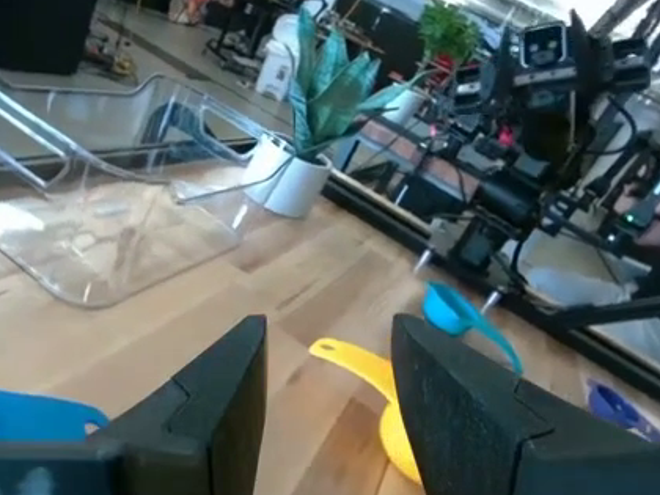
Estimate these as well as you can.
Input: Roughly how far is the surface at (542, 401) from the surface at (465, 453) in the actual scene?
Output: 1.3 cm
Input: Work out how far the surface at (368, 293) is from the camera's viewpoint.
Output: 56.0 cm
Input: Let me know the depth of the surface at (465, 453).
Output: 7.5 cm
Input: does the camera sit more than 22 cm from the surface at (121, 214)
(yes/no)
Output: yes
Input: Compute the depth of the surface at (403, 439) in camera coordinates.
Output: 33.0 cm
